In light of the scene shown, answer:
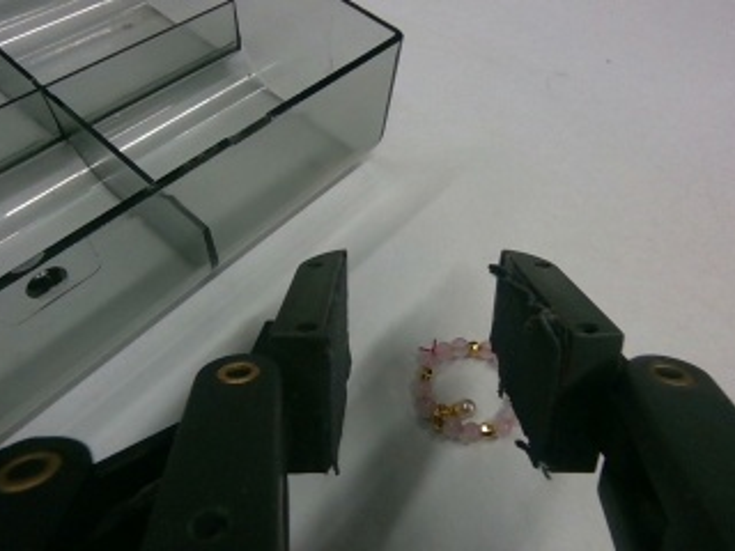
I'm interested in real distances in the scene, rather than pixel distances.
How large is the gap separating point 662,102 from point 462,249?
0.367 ft

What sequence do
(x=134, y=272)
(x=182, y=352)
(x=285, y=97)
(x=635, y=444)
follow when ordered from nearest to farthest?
(x=635, y=444) → (x=134, y=272) → (x=182, y=352) → (x=285, y=97)

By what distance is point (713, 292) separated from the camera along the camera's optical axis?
14.2 centimetres

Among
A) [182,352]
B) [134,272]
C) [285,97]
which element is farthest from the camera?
[285,97]

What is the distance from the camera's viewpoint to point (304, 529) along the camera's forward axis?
0.101 m

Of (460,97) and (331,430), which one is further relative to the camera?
(460,97)

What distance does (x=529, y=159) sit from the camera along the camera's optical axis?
0.534 ft

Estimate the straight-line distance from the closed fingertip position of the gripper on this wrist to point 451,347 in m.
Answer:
0.018

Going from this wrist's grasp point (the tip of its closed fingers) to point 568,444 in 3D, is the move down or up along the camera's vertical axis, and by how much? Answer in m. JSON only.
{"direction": "down", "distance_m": 0.018}

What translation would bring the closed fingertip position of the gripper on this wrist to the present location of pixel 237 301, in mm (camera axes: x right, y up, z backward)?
(-44, 1, -13)

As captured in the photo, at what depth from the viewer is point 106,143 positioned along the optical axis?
0.115m

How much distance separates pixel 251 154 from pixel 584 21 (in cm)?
17.9

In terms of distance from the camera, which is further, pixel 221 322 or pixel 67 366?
pixel 221 322

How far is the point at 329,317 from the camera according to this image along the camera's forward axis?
0.077 m

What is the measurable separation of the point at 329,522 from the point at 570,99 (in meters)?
0.162

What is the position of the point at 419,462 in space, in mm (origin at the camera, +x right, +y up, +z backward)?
(12, -42, -110)

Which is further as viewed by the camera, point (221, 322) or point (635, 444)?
point (221, 322)

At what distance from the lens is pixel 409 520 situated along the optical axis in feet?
0.341

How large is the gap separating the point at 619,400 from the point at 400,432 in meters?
0.056

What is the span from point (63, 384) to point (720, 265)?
6.98 inches

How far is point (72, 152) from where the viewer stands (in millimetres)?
139

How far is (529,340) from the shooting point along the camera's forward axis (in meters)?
0.081

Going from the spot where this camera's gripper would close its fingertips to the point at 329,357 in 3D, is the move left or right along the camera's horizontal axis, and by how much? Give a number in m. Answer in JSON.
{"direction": "left", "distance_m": 0.017}

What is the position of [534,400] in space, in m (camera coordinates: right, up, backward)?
(0.026, -0.020, -0.078)

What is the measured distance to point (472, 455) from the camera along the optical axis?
112 millimetres

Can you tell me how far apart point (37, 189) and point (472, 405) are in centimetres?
12.5

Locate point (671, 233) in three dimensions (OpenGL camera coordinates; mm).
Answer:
(95, 13, -152)
